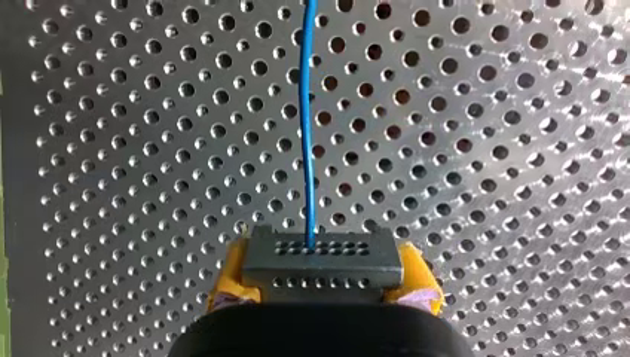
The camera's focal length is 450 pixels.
Q1. Say how far the surface at (523, 36) is from the surface at (425, 29).
A1. approximately 49 millimeters

Q2. Where along the depth axis is the surface at (535, 131), counting from the camera?
A2. approximately 245 millimeters

Q3. The surface at (268, 67) is how far from the camera?
A3. approximately 247 millimeters

Q4. The surface at (577, 275): less than 600 millimeters from camera? True or false?
A4. true

Q5. what is distance of the surface at (425, 29) to the camera
A5. approximately 231 millimeters

Q6. How far off is the surface at (239, 69) from whoever took this picture?
A6. approximately 249 millimeters

Q7. How far back from the lens is the surface at (498, 98)?
A7. approximately 242 millimeters

